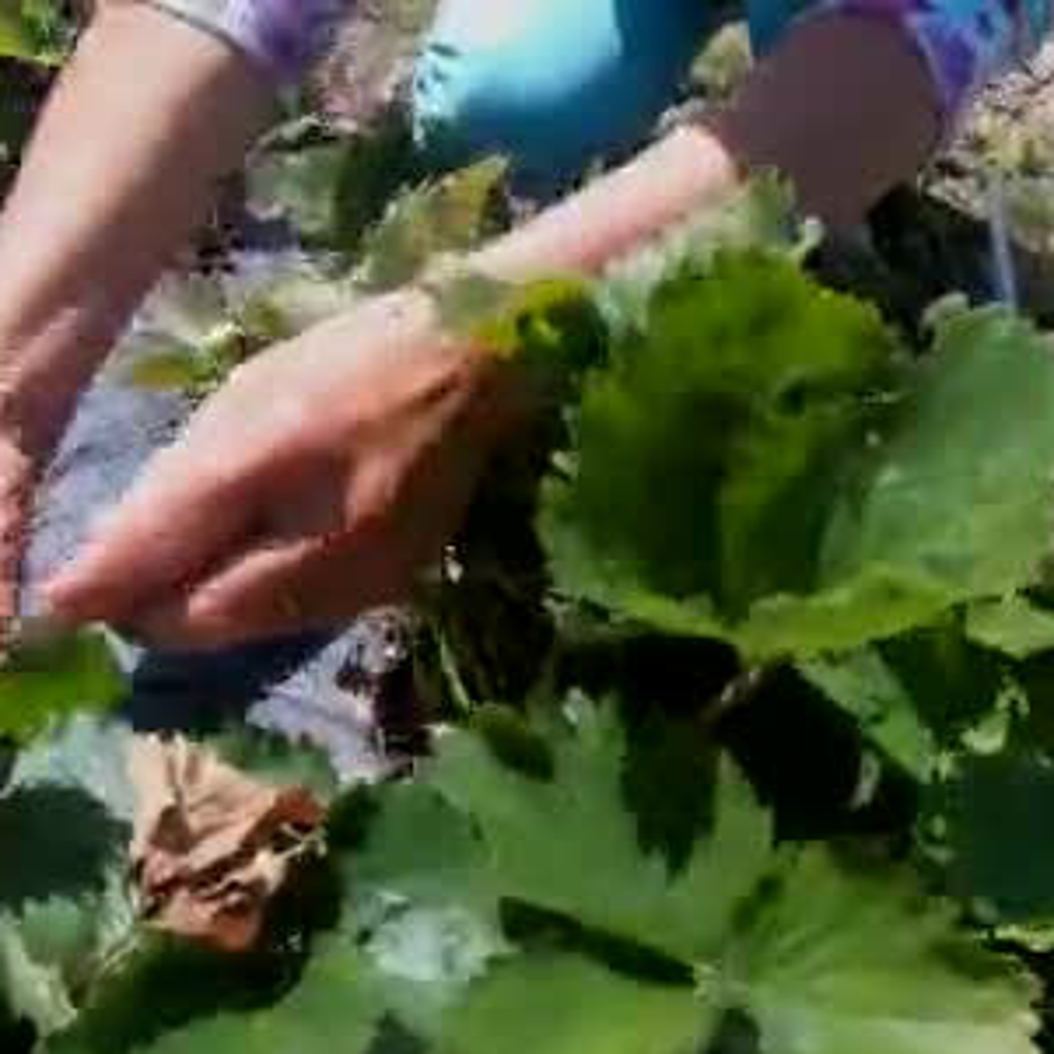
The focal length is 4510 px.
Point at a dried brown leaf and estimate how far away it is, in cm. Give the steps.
Position in the image: (211, 842)
Opposite edges: (162, 740), (257, 940)
Size in pixels = sqrt((257 - 162)^2 + (940 - 740)^2) = 221 px
Real size: about 5.5 cm
Distance from the camera = focal length * real size / size in pixels = 4510 * 5.5 / 221 = 112.2 cm
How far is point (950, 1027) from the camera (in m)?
1.115
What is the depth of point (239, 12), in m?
1.460
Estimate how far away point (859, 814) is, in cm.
122.8
